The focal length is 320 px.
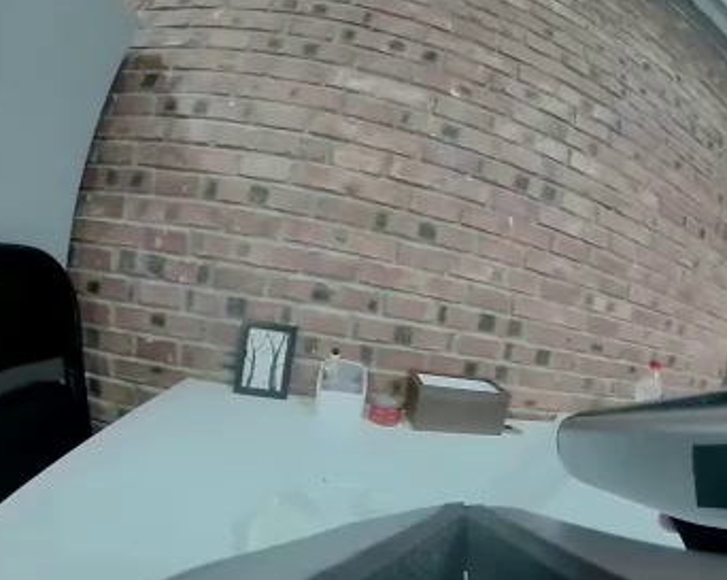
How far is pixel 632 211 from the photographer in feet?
2.31

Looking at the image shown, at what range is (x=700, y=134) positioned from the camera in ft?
2.31

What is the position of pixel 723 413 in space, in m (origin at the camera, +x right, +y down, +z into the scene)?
(0.096, 0.031, 0.047)

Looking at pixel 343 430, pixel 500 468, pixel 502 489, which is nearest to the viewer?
pixel 502 489

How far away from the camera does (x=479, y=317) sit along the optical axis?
708mm

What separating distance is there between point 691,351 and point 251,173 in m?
1.42

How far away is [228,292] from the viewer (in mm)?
702

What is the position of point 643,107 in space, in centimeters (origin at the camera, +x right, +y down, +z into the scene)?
(79.4, -62.0, 70.0)

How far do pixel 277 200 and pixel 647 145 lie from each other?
1.03m

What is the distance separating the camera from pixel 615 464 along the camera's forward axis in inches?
2.84

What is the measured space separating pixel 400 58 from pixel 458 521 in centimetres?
86.7

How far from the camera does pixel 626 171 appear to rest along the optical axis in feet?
2.31

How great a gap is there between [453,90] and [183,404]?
0.86 meters

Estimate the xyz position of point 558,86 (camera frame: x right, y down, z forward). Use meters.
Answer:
(0.468, -0.571, 0.696)

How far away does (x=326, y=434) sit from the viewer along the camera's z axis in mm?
532

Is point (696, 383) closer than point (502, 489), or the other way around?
point (502, 489)

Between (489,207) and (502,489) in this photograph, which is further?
(489,207)

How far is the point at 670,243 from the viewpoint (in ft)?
2.32

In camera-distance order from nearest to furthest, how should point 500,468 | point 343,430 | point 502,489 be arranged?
point 502,489, point 500,468, point 343,430

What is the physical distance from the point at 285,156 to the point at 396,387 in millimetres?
559

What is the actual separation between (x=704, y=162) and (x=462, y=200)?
97.1 cm

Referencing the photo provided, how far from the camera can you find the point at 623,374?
2.346 ft
